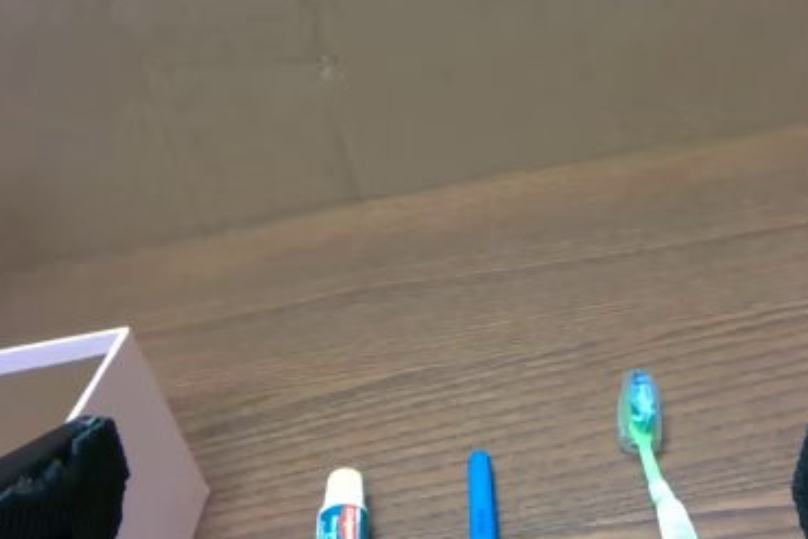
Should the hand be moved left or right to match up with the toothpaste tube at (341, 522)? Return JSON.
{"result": "left"}
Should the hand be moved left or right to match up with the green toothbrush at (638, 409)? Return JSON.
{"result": "right"}
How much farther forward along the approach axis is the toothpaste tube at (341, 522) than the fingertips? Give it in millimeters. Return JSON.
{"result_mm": 142}
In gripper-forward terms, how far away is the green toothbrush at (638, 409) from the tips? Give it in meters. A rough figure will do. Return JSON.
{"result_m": 0.18}
